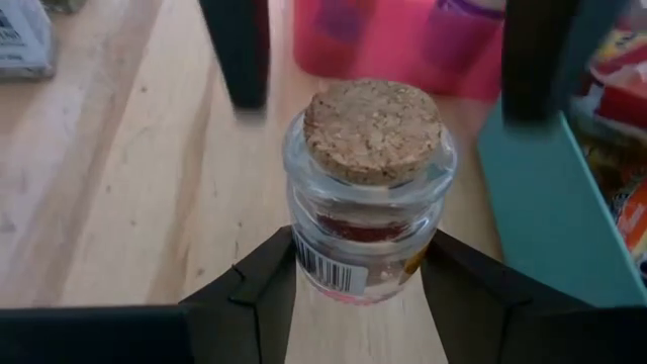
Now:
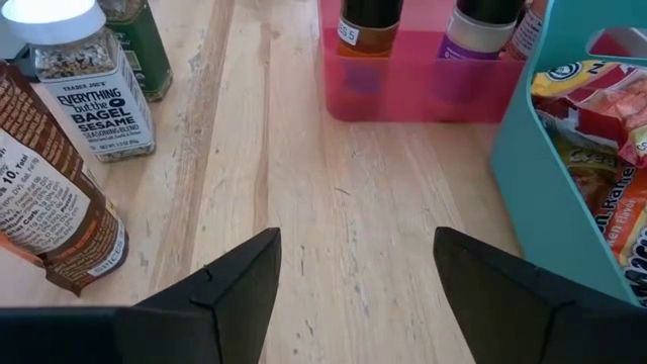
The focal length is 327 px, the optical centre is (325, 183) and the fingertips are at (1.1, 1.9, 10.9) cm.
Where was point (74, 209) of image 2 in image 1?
out of view
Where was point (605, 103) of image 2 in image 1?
[636, 82]
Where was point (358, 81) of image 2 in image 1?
[334, 21]
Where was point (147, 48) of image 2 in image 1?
out of view
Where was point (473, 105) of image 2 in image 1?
[466, 75]
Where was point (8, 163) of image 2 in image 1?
out of view
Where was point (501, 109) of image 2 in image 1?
[497, 85]
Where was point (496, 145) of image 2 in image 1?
[487, 125]
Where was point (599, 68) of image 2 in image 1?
[629, 41]
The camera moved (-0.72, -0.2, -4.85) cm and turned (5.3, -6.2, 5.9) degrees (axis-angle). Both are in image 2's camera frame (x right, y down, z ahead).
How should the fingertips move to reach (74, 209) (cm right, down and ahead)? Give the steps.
Same point in image 1: out of view, so can't triangulate
Estimated depth ≈ 16.2 cm
Right of the camera ≈ -12.6 cm
Down from the camera ≈ 1.3 cm
From the fingertips = (right, down, depth) - fingertips = (-12.6, 1.3, 16.2) - (1.1, 1.9, 10.9) = (-13.7, -0.6, 5.3) cm
Between the fingers? no
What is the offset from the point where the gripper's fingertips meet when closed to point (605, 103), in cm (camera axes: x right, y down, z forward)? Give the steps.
Same point in image 1: (636, 82)
Lens distortion: small
Without the rotation = (636, 82) rotated by (-5.3, 6.2, -5.9) degrees = (688, 69)
Disparity in x = 688 - 605 = 83 px
Pixels from centre = 688 - 325 = 363 px
Depth = (focal length * move right - pixels from centre * move ahead) / disparity = (327 * (-0.72) - 363 * (-4.85)) / 83 = (-235.44 - (-1760.55)) / 83 = 1525.11 / 83 = 18.4 cm
Right of the camera = (x - centre x) * depth / focal length = (605 - 325) * 18.4 / 327 = 15.8 cm
Down from the camera = (y - centre y) * depth / focal length = (103 - 183) * 18.4 / 327 = -4.5 cm
From the fingertips = (right, down, depth) - fingertips = (15.8, -4.5, 18.4) - (1.1, 1.9, 10.9) = (14.7, -6.4, 7.5) cm
Between the fingers? no
